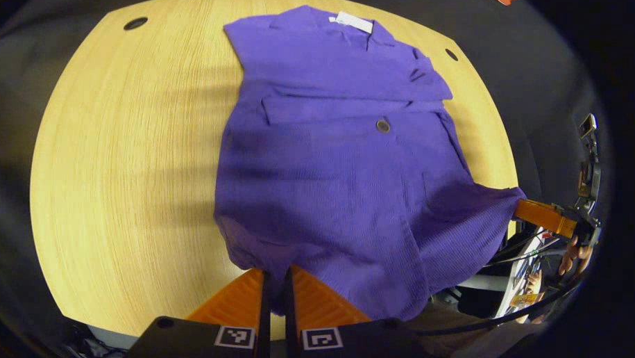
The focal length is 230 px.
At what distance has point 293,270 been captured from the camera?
0.428ft

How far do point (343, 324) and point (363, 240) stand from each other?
0.212 m

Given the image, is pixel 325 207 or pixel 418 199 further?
pixel 418 199

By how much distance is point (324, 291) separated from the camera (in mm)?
105

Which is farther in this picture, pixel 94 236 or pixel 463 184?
pixel 463 184

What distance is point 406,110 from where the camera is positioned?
353 millimetres

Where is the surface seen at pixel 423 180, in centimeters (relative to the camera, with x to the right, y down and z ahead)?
(17.5, 0.3, 33.5)

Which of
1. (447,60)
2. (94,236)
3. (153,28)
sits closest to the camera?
(94,236)

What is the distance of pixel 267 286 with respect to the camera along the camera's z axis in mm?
107

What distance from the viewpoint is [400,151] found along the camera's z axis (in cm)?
33.3

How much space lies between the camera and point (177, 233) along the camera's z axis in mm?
222

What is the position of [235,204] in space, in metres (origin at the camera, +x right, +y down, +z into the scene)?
(-0.095, 0.034, 0.245)

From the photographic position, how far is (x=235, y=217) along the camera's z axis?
240 millimetres

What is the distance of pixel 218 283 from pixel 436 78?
1.798 ft

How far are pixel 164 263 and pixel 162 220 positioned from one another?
2.51 inches

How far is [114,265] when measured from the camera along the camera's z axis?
18.2cm

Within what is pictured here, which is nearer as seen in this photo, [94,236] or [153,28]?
[94,236]

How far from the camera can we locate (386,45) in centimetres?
39.3

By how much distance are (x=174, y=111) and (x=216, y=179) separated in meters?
0.131

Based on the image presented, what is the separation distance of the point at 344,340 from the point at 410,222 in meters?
0.283

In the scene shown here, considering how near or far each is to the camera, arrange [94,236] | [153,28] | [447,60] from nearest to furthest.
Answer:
1. [94,236]
2. [153,28]
3. [447,60]

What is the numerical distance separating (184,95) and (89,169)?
0.639 feet

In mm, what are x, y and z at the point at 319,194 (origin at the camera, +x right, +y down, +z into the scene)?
(3, 22, 273)
